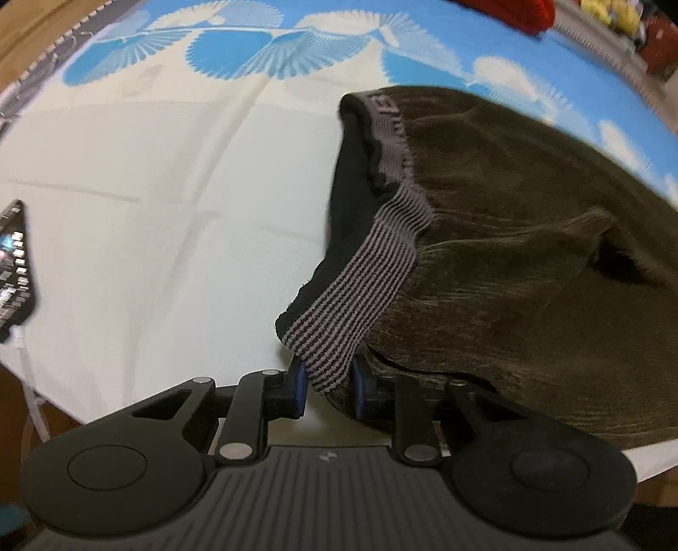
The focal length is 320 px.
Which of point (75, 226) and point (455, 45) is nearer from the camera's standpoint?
point (75, 226)

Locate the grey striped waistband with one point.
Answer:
(360,292)

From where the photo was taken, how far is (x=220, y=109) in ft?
1.009

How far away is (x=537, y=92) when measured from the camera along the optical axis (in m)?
0.415

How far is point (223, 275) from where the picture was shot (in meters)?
0.244

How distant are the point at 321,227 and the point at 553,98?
56.6 cm

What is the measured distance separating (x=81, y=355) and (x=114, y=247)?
10.4 cm

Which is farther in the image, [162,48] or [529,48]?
[529,48]

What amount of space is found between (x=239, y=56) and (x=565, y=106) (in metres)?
0.599

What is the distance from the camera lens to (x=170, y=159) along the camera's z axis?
27.9 centimetres

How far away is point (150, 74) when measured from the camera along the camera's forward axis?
0.332 meters

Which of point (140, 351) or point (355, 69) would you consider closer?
point (140, 351)

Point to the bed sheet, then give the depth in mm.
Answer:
(148,203), 260 mm

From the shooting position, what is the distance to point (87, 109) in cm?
30.4

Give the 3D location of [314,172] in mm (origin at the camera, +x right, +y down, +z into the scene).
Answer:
(-15, -105, 286)

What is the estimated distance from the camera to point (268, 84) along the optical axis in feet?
1.075

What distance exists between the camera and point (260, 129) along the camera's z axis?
300 millimetres

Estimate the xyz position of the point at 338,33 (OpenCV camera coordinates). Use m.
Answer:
(0.013, -0.404, 0.392)

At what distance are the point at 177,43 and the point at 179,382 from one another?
20.42 inches
